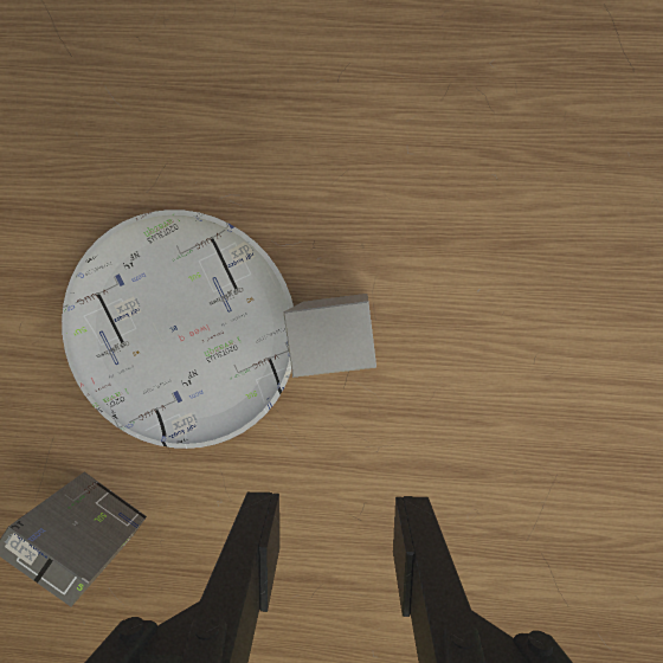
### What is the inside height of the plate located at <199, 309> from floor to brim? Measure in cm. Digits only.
1.2

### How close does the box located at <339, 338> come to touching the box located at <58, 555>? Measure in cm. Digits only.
18.7

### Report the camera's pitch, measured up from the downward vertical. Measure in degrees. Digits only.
8

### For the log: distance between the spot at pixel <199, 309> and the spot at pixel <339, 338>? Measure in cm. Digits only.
13.8

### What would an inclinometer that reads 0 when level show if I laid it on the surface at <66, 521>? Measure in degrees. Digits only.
90

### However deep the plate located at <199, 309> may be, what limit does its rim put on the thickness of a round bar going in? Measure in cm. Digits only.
16.5

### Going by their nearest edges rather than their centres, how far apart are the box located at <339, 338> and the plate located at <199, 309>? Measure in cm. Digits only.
0.5

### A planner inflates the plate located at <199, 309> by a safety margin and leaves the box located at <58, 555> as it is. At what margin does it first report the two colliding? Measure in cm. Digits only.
5.6

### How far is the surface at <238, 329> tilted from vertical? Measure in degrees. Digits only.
90

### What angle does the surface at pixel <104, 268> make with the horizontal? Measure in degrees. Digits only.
24

